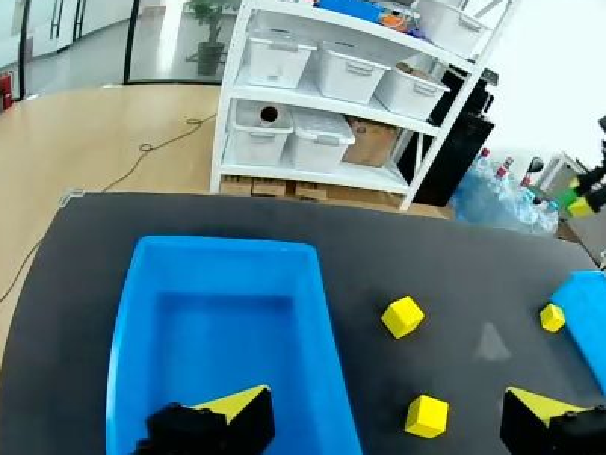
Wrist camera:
Q1. Distance of pixel (443, 253) from the lens?
A. 87 millimeters B. 151 millimeters C. 458 millimeters D. 263 millimeters
A1. C. 458 millimeters

Q2. camera to pixel (200, 80) distance pls
A. 4961 millimeters B. 2638 millimeters
A2. B. 2638 millimeters

Q3. Depth-wise, pixel (262, 436) or pixel (437, 300): which comes first?
A. pixel (437, 300) B. pixel (262, 436)
A3. B. pixel (262, 436)

Q4. Is pixel (378, 294) or pixel (371, 74) the nearer one?
A. pixel (378, 294) B. pixel (371, 74)
A4. A. pixel (378, 294)

Q5. From where this photo was taken, how far away is pixel (547, 357)?
A. 234 millimeters B. 332 millimeters
A5. B. 332 millimeters

